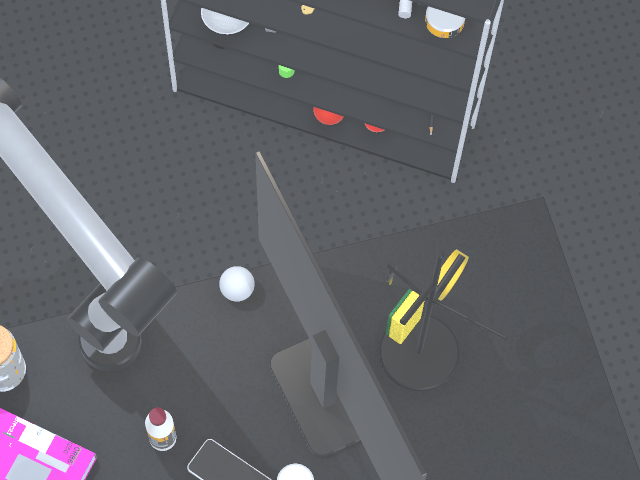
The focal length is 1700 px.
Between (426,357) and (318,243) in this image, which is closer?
(426,357)

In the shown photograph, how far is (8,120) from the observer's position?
2.966 meters

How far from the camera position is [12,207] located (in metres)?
4.169

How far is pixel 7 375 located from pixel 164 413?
0.311m

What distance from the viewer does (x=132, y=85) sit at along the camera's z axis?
430.3 centimetres

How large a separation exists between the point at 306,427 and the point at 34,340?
1.775ft

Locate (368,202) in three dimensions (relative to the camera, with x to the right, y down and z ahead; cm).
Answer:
(12.0, -9.3, 419.1)

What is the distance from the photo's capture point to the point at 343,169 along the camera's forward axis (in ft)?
13.859

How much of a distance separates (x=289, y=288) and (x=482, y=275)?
401 millimetres

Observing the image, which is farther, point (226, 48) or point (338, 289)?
point (226, 48)

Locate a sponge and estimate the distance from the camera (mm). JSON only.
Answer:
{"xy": [399, 313], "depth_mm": 2843}

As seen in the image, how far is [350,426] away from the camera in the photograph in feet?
10.298

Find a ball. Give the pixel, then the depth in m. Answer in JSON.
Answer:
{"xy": [236, 283], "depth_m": 3.184}

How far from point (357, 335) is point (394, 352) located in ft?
0.262

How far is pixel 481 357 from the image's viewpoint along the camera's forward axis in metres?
3.205

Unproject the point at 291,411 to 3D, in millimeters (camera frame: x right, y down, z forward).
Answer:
(-53, 319, 3153)

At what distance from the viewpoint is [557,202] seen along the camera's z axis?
4.200 metres

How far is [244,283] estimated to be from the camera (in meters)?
3.188

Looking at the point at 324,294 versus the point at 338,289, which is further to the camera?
the point at 338,289
